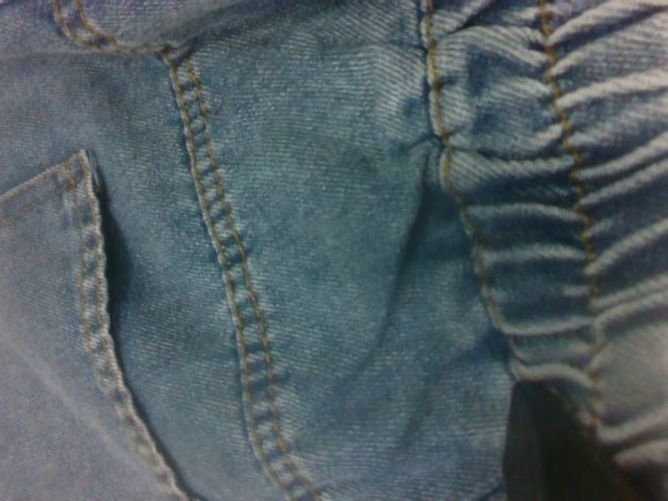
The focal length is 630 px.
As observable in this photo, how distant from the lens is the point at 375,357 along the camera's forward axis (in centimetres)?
14.3
